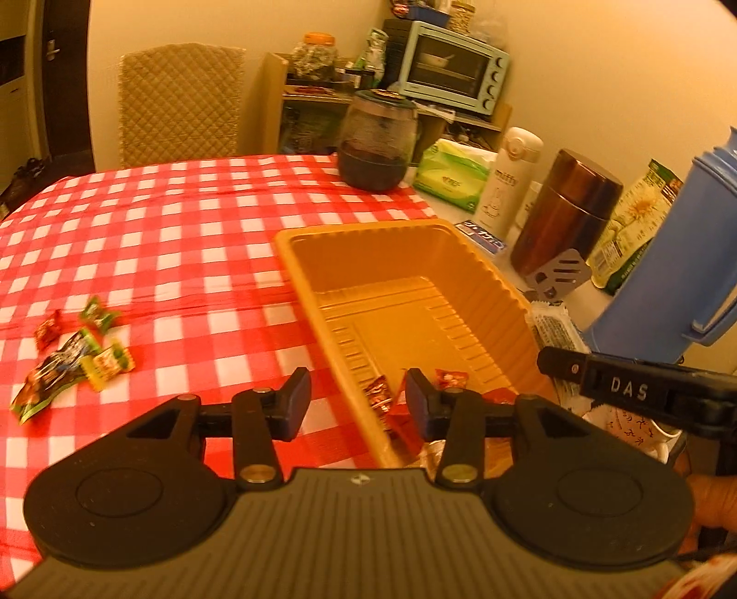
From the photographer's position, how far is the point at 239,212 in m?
0.438

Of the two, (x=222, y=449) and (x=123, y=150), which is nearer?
(x=222, y=449)

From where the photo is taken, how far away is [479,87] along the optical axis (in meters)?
1.107

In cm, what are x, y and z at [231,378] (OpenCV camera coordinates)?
(-10.4, 7.2, 26.4)

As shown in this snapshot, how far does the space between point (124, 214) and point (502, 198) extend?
556 mm

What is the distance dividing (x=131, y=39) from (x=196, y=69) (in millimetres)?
379

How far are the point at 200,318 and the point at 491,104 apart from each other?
4.408ft

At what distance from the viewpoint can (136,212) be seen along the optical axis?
1.298ft

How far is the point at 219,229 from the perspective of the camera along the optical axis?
40.8 cm

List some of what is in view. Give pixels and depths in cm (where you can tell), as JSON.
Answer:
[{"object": "dark glass jar", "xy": [377, 138]}, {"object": "checked tabletop", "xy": [161, 239], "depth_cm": 37.1}, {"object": "yellow tray", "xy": [483, 272], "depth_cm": 34.8}]

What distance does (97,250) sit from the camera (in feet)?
1.092

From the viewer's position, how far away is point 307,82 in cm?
100.6

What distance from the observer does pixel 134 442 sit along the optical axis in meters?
0.062

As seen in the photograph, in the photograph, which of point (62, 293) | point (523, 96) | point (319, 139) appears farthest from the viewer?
point (319, 139)

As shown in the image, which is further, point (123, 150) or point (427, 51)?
point (427, 51)

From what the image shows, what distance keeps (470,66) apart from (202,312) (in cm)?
128.0

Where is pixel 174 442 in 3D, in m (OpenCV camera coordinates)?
(-0.043, 0.036, 0.067)

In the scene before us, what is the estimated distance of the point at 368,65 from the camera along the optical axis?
3.537 ft
